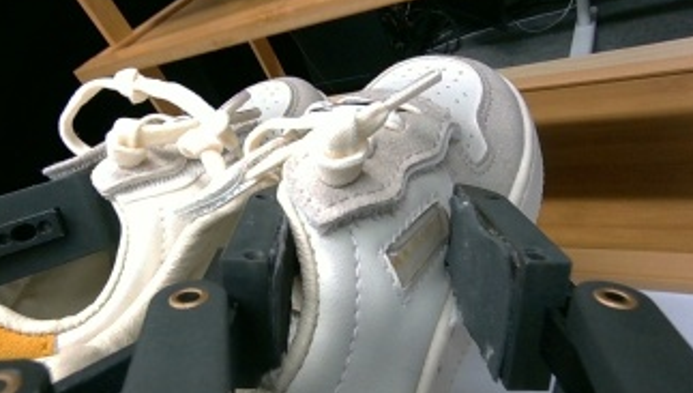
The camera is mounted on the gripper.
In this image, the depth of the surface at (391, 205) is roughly 9.2cm.
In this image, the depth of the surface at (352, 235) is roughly 8.7cm.
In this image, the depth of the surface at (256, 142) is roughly 12.8cm.
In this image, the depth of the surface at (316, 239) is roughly 8.6cm.
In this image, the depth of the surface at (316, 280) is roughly 8.4cm.
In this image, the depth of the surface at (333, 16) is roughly 21.1cm.
